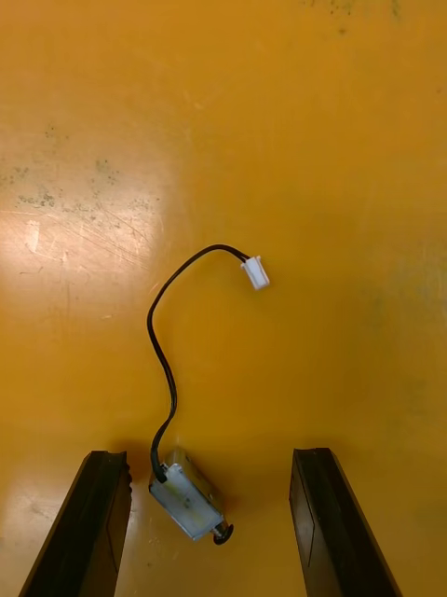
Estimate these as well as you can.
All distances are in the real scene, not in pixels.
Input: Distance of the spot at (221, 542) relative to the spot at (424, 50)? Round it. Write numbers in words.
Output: fifteen centimetres
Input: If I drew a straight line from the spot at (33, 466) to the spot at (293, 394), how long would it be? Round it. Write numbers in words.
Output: eight centimetres
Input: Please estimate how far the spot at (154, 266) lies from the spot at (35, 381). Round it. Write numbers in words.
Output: five centimetres
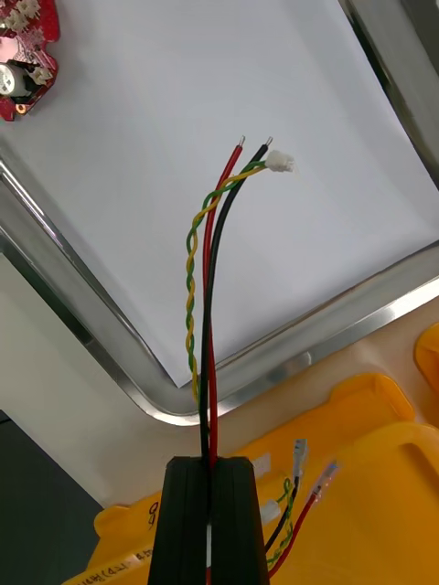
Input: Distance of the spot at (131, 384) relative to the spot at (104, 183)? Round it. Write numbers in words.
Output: thirteen centimetres
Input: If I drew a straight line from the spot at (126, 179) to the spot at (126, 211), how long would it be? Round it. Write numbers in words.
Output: two centimetres
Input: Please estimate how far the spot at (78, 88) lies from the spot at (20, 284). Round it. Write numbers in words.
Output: fourteen centimetres
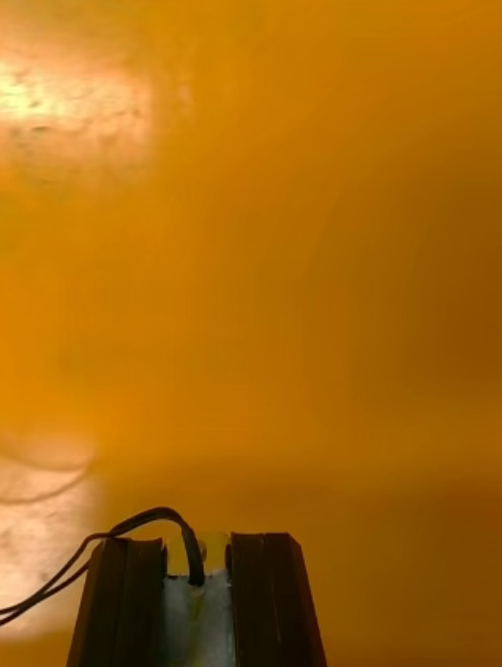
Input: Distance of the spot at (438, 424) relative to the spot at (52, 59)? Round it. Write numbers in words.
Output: ten centimetres
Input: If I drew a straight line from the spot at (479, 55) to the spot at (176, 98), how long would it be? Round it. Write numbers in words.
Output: five centimetres
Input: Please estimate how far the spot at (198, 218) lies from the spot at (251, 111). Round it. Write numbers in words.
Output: two centimetres
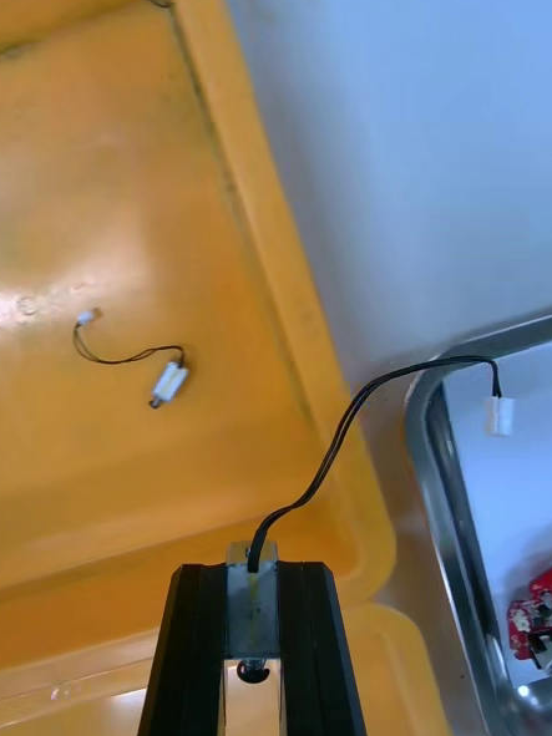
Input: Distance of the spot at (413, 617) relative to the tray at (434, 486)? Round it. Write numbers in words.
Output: ten centimetres
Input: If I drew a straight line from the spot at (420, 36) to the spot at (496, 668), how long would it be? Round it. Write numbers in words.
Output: thirty-four centimetres
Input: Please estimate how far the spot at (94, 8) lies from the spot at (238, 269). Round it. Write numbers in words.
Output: fourteen centimetres
